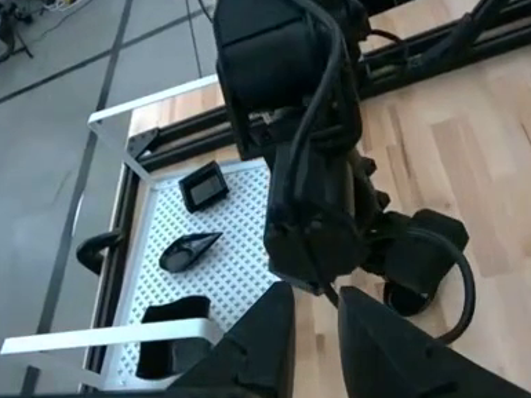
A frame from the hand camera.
How far off are the gripper fingertips from the white perforated tray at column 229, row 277 in millimeters? Tell me briefly.
approx 449 mm
